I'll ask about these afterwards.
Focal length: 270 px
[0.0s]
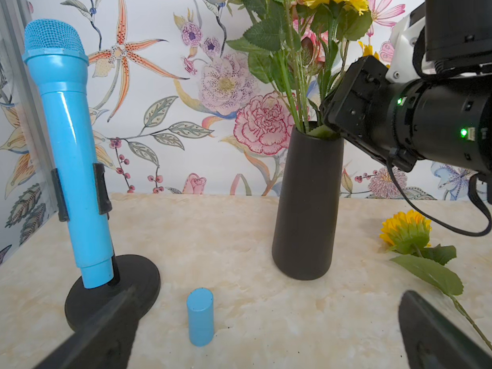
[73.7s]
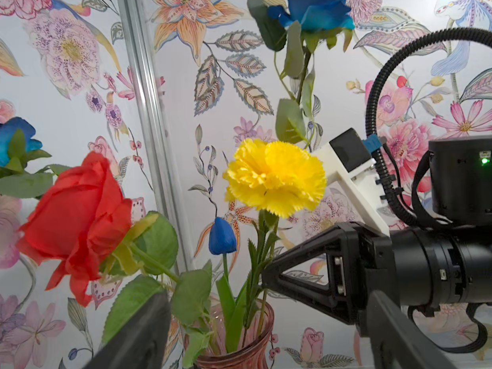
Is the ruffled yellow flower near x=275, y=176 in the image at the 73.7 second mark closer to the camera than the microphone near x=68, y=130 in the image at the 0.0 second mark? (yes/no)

yes

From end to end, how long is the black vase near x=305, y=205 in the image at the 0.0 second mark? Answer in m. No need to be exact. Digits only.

0.22

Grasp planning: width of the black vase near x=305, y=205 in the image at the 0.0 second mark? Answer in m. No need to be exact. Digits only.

0.08

